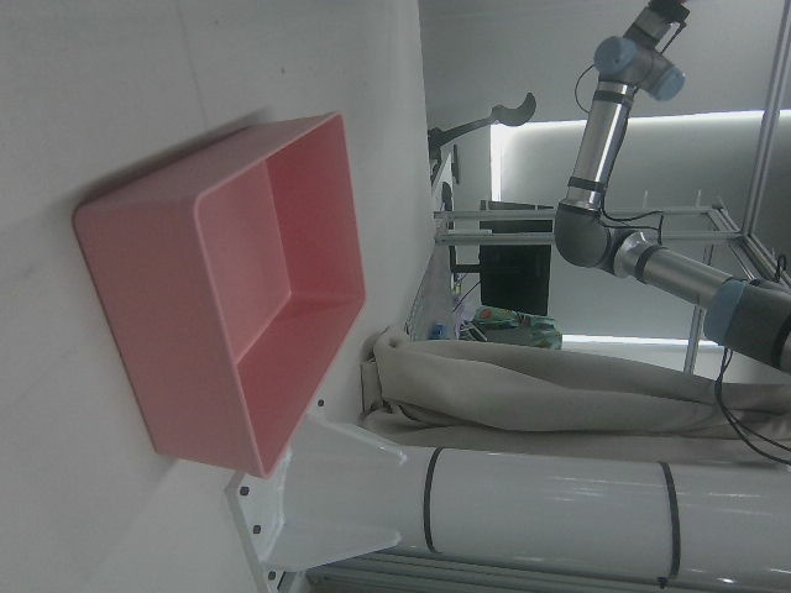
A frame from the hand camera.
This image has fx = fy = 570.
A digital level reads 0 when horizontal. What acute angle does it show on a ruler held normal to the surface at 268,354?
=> Around 0 deg
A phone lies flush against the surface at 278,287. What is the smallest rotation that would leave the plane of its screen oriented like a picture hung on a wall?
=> Around 89 deg
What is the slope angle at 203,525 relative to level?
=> Around 0 deg
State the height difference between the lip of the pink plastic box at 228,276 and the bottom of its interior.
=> Around 0.099 m
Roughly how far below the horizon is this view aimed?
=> Around 13 deg
